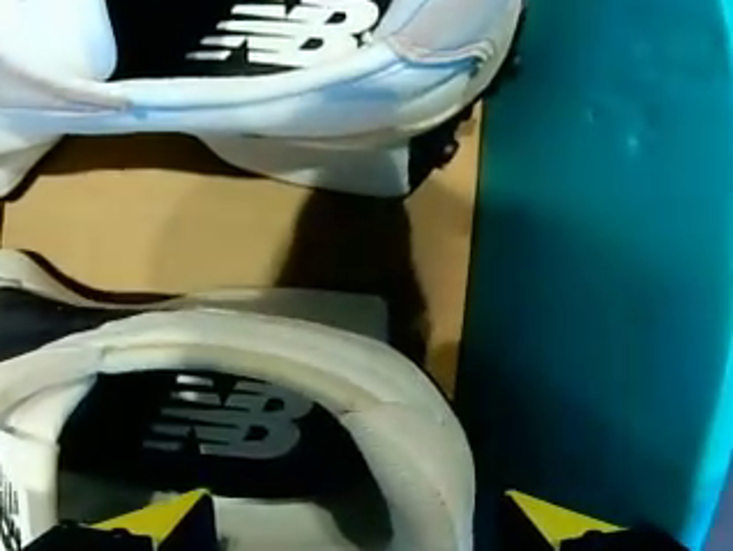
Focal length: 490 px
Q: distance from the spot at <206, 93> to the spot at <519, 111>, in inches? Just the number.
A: 4.4
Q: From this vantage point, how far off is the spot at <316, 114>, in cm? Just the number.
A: 10.7
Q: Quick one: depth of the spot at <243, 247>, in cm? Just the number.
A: 18.6
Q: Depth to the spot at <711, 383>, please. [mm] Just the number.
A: 70
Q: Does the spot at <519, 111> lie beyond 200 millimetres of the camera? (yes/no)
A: no
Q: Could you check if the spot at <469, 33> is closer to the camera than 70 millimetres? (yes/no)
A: no
